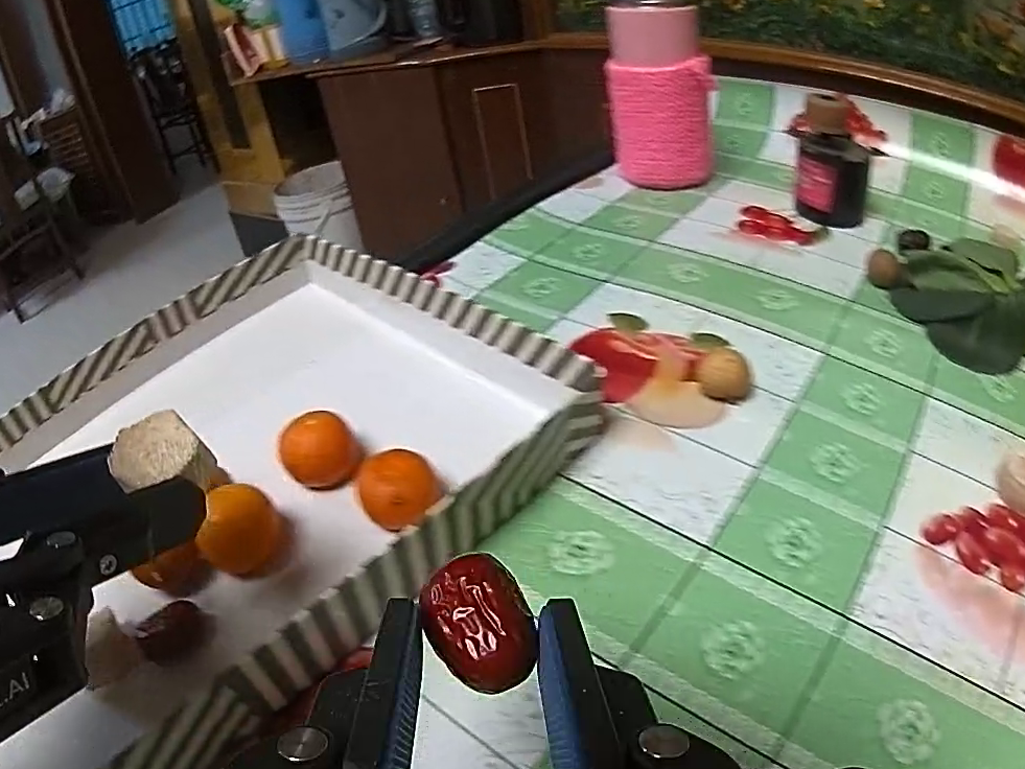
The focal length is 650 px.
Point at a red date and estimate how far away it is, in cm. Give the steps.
Location: (475, 618)
Endpoints: (442, 566), (519, 682)
Span in the image = sqrt((519 - 442)^2 + (682 - 566)^2) = 139 px
True span: about 2.7 cm
Depth = focal length * true span / span in the image = 650 * 2.7 / 139 = 12.6 cm
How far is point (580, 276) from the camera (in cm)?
37.4
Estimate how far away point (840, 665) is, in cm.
17.9
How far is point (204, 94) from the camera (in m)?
1.884
